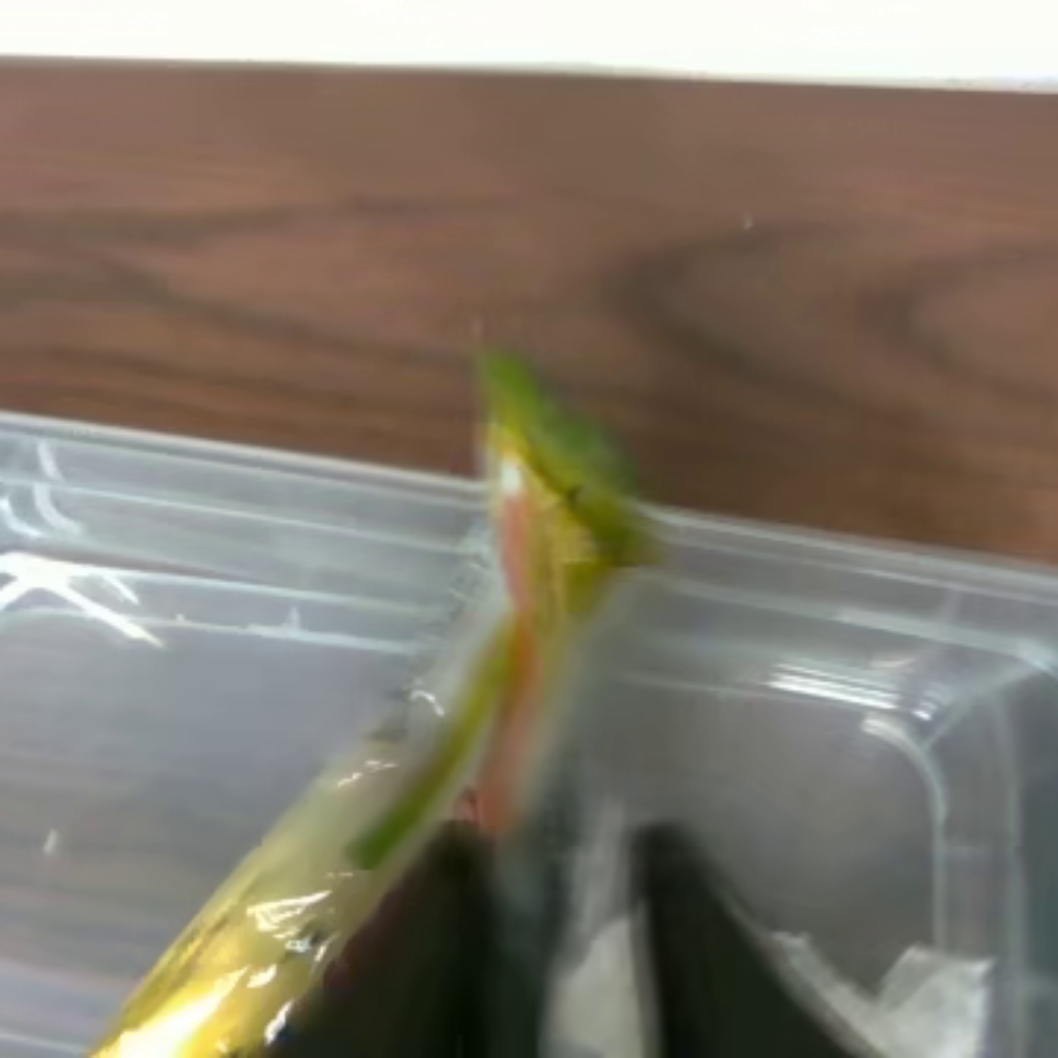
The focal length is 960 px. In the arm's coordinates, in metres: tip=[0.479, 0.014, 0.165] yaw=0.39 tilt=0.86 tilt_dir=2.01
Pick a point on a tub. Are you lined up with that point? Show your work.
Tub: pixel (894, 589)
Spot straight below the gripper: (584, 910)
Error right in the image ≈ 0.092 m
Error up in the image ≈ 0.089 m
Image right, in the arm's axes = (cos(yaw), sin(yaw)) = (cos(0.39), sin(0.39)) = (0.925, 0.380)
Image up, in the arm's axes = (-sin(yaw), cos(yaw)) = (-0.380, 0.925)
Move = error right × image right + error up × image up = 0.092 × (0.925, 0.380) + 0.089 × (-0.380, 0.925) = (0.051, 0.117) m
Target = tip + move = (0.479, 0.014) + (0.051, 0.117) = (0.530, 0.131) m
Distance to move = √(0.051² + 0.117²) = 0.128 m
Lined up (within 0.02 m)? 0.128 ≥ 0.02, so no
